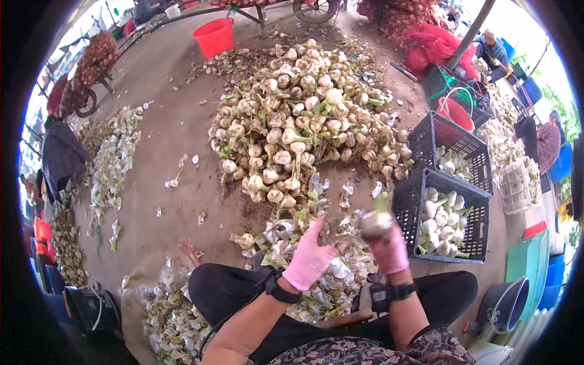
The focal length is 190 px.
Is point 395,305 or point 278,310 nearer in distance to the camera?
point 278,310

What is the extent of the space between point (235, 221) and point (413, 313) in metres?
0.672

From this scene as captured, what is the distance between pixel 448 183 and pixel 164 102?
1.576 m

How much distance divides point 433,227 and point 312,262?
54.3cm

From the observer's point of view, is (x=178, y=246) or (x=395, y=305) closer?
(x=395, y=305)

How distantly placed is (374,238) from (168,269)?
0.828m

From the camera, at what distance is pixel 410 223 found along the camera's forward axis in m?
0.544

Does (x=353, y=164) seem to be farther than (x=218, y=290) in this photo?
Yes

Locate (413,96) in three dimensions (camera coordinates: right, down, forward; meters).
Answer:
(0.715, -0.537, 0.965)

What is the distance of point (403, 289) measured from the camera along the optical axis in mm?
294

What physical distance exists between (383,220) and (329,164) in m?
0.460

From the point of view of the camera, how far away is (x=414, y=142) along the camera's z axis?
0.761 m

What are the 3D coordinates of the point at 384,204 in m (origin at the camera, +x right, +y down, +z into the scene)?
(0.335, 0.101, 0.713)

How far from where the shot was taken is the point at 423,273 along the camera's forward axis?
62.4 centimetres

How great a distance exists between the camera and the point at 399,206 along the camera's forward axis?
0.666 metres

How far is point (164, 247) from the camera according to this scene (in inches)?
24.43

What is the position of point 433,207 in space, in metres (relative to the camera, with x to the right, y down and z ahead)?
(0.474, 0.101, 0.553)

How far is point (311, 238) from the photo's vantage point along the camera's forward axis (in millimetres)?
294

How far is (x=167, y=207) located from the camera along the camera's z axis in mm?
695

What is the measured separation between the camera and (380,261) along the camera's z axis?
349 mm

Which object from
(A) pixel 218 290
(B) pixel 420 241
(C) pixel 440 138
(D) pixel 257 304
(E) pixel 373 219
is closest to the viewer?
(D) pixel 257 304

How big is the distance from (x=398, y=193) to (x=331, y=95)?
1.543ft

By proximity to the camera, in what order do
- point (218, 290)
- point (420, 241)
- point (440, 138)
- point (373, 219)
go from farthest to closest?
point (440, 138), point (420, 241), point (373, 219), point (218, 290)
